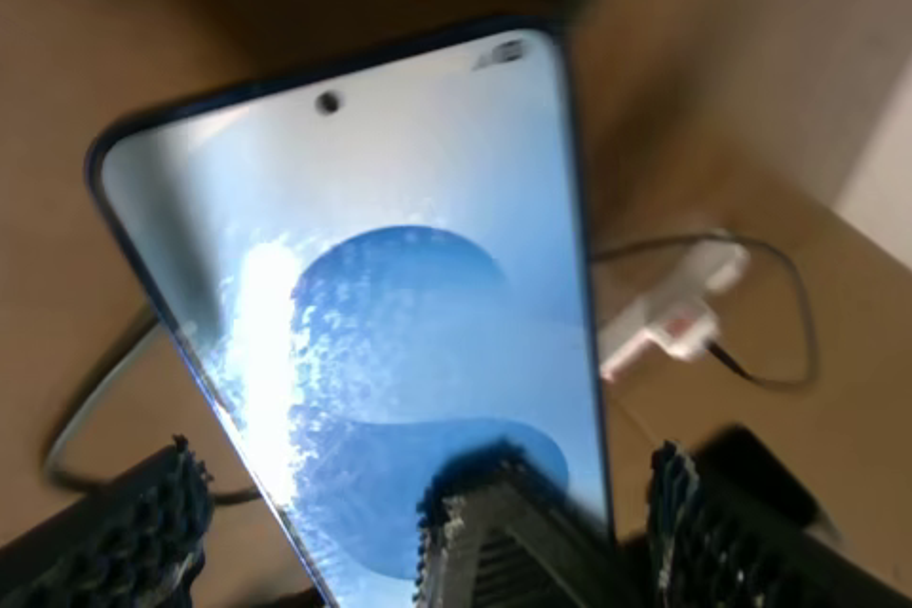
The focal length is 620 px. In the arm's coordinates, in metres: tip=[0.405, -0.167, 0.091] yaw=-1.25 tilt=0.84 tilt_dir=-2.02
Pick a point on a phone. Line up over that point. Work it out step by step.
Phone: at (341, 200)
Spot straight below the gripper: (322, 342)
Error right in the image ≈ 0.012 m
Error up in the image ≈ 0.023 m
Image right, in the arm's axes = (cos(yaw), sin(yaw)) = (cos(-1.25), sin(-1.25)) = (0.315, -0.949)
Image up, in the arm's axes = (-sin(yaw), cos(yaw)) = (0.949, 0.315)
Move = error right × image right + error up × image up = 0.012 × (0.315, -0.949) + 0.023 × (0.949, 0.315) = (0.026, -0.004) m
Goal = tip + move = (0.405, -0.167) + (0.026, -0.004) = (0.431, -0.171) m
Distance to move = √(0.026² + (-0.004)²) = 0.026 m
Already lined up (within 0.02 m)? 0.026 ≥ 0.02, so no
